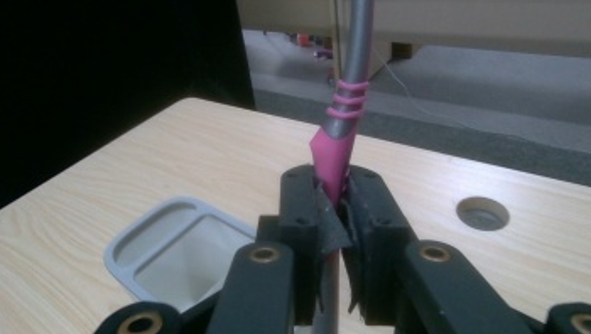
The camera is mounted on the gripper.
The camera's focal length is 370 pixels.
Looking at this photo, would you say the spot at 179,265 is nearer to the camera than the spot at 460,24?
yep
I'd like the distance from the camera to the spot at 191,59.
1.22 metres
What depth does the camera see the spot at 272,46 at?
2.70 metres
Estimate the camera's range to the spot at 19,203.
0.50 metres
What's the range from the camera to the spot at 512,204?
0.38 metres
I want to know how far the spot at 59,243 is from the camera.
0.43 metres
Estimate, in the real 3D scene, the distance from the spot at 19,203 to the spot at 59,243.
0.14 metres
